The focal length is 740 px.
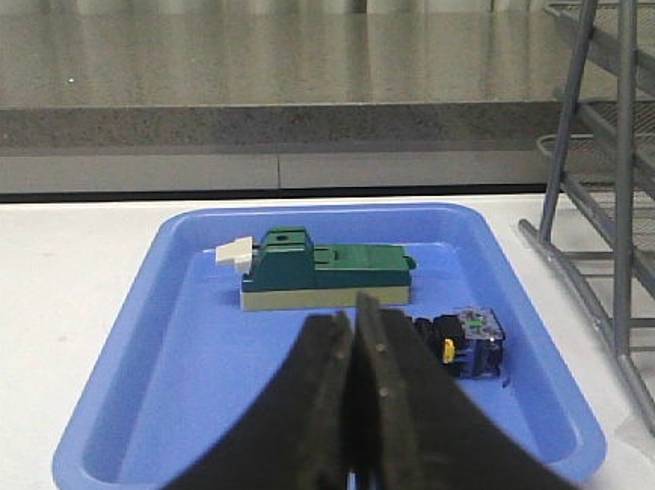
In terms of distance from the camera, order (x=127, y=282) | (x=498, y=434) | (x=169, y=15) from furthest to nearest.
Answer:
(x=169, y=15), (x=127, y=282), (x=498, y=434)

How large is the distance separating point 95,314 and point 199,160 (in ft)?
0.752

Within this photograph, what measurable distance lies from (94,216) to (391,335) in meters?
0.641

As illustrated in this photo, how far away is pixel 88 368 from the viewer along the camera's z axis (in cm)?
48.3

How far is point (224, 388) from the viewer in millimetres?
456

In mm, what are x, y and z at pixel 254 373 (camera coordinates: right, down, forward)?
(-45, 79, 468)

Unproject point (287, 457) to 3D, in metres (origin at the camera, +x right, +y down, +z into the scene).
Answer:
(-0.004, 0.021, 0.077)

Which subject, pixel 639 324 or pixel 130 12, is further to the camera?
pixel 130 12

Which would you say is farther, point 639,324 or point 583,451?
point 639,324

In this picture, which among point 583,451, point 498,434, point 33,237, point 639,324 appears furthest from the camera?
point 33,237

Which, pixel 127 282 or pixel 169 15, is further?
pixel 169 15

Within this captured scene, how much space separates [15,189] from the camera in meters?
0.741

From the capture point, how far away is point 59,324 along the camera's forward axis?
53.2 centimetres

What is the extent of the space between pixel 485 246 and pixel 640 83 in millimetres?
179

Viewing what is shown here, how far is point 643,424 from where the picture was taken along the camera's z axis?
1.367 ft

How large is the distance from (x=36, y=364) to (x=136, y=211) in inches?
9.87

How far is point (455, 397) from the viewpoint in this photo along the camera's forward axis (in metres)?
0.089

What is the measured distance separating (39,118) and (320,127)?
0.862ft

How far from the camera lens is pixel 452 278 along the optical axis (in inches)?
22.58

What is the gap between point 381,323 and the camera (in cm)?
11.3

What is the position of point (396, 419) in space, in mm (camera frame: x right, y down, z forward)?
(8, 19, 82)

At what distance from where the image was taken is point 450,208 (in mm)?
623

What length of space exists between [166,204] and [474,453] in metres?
0.679
